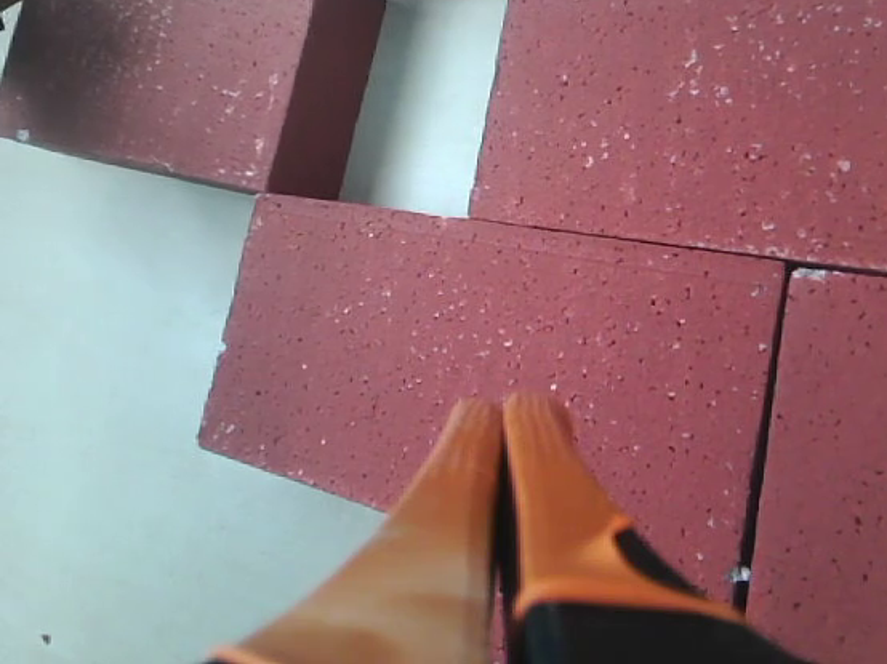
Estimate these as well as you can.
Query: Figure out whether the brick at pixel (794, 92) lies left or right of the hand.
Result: Should be right.
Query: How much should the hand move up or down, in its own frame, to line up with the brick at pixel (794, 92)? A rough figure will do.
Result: 0.03 m up relative to the gripper axis.
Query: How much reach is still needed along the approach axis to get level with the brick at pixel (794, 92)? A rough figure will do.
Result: The brick at pixel (794, 92) is 0.17 m ahead.
